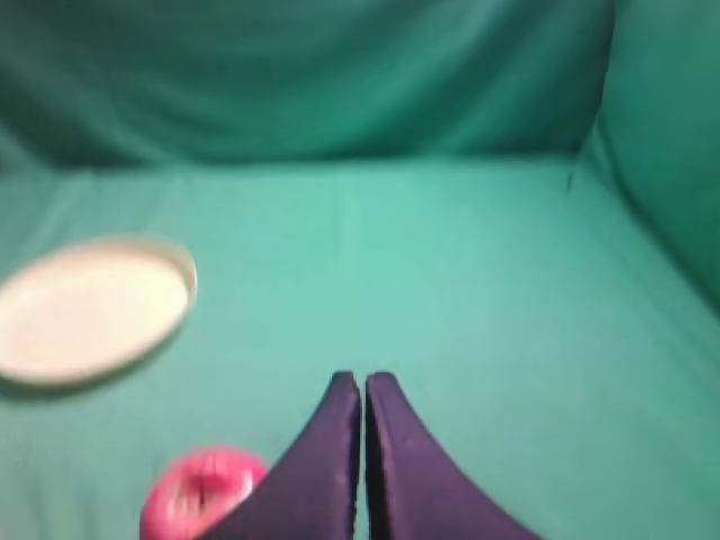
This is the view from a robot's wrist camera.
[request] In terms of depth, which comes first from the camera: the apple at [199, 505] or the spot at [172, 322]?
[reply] the apple at [199, 505]
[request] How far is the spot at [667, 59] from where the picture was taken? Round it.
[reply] 0.56 m
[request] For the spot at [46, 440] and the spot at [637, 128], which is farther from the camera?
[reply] the spot at [637, 128]
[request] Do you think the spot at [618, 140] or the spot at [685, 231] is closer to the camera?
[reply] the spot at [685, 231]
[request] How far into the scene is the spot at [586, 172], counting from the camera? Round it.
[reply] 0.74 m
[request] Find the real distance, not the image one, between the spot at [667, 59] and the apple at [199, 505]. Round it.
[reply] 0.58 m
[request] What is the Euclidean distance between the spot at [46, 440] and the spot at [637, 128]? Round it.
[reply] 0.65 m
